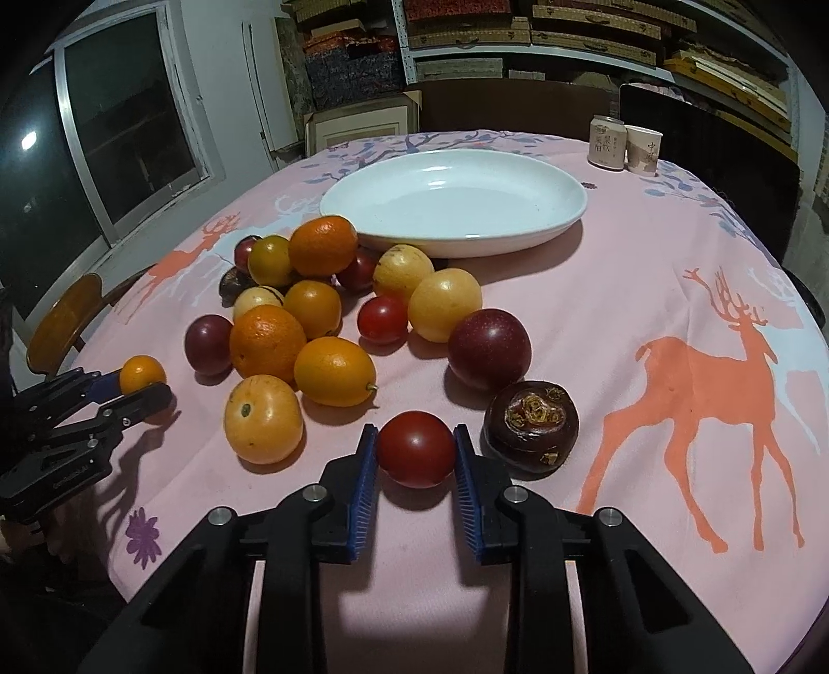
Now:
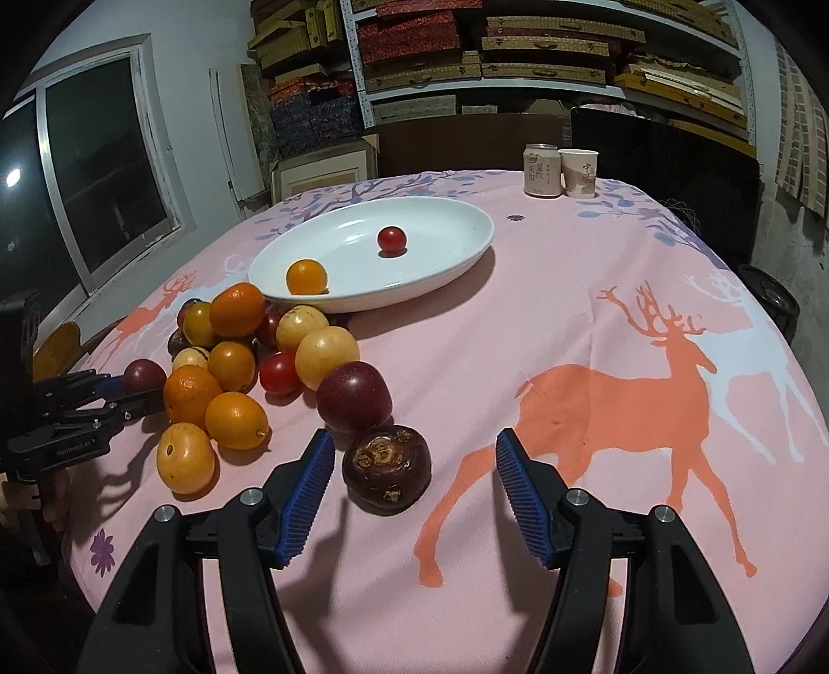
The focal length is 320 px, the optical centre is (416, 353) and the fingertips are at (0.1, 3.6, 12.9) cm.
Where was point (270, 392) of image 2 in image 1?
[370, 339]
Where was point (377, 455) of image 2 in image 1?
[532, 413]
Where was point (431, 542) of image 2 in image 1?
[591, 505]
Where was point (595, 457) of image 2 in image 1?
[701, 424]
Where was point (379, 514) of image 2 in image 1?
[526, 478]
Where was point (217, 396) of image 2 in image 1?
[310, 342]
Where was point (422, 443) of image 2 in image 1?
[570, 401]
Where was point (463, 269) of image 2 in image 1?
[564, 227]
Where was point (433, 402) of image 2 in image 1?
[560, 359]
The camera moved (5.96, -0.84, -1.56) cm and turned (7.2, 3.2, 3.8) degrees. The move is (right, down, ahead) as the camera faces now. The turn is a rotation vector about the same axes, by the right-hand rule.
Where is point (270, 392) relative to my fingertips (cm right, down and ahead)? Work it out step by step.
In image 1: (370, 339)
Lens distortion: too large to triangulate
Estimated depth ≈ 19.0 cm
Right of the camera ≈ -9.5 cm
Down from the camera ≈ 2.5 cm
From the fingertips = (right, down, depth) − fingertips = (-9.5, 2.5, 19.0) − (0.1, 3.6, 12.9) = (-9.6, -1.1, 6.1) cm
Between the fingers? no
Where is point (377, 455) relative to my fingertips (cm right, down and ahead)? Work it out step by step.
In image 1: (532, 413)
Lens distortion: small
Corrected for the turn = (532, 413) rotated by (-7.2, -3.2, -3.8) degrees = (520, 447)
Parallax in x = 520 − 377 = 143 px
Pixels from centre = 520 − 416 = 104 px
Depth = (focal length × move right − pixels from centre × move ahead) / parallax = (320 × 5.96 − 104 × (-1.56)) / 143 = (1907.2 − (-162.24)) / 143 = 2069.44 / 143 = 14.5 cm
Right of the camera ≈ -1.9 cm
Down from the camera ≈ 4.8 cm
From the fingertips = (right, down, depth) − fingertips = (-1.9, 4.8, 14.5) − (0.1, 3.6, 12.9) = (-2.0, 1.2, 1.6) cm
Between the fingers? maybe
